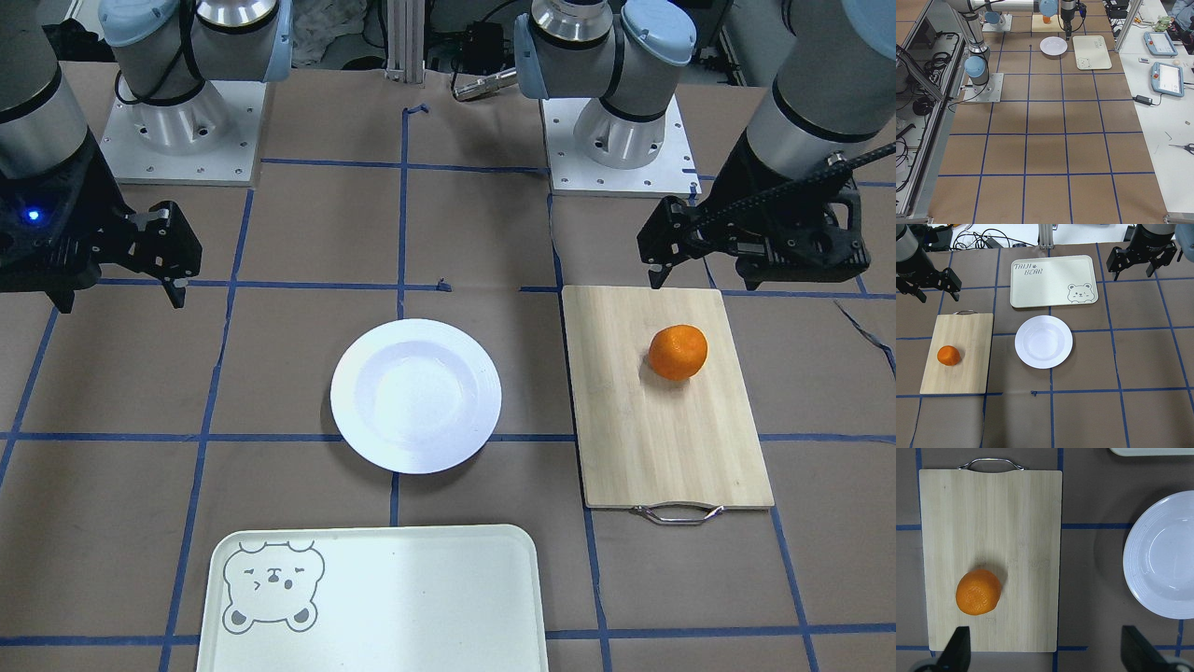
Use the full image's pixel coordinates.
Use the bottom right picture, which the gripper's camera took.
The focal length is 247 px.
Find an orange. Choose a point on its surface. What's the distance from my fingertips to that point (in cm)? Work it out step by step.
Where the fingertips would meet: pixel (1043, 633), depth ≈ 16.0 cm
Orange: pixel (978, 592), depth ≈ 38.3 cm
Ahead = object depth − fingertip depth = 38.3 − 16.0 = 22.3 cm
Right of the fingertips ≈ -8.4 cm
Down from the fingertips ≈ 1.9 cm
Distance = √(ahead² + right² + down²) = √(22.3² + (-8.4)² + 1.9²) = 23.9 cm
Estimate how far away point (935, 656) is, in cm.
48.7
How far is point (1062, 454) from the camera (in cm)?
41.8
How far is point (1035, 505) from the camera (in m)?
0.425
